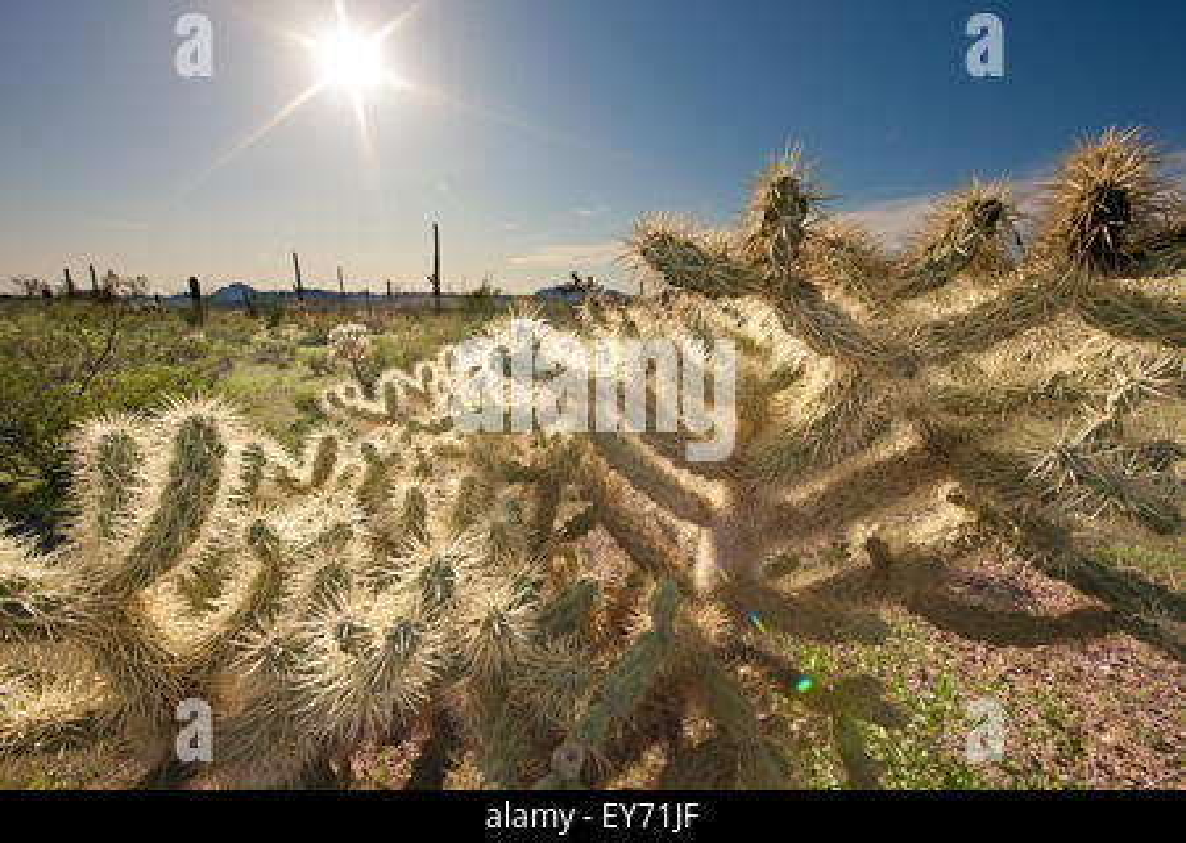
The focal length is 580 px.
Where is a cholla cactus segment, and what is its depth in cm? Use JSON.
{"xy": [1102, 201], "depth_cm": 46.1}
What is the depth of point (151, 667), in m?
0.57
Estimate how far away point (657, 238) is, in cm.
57.5
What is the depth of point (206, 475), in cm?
57.1
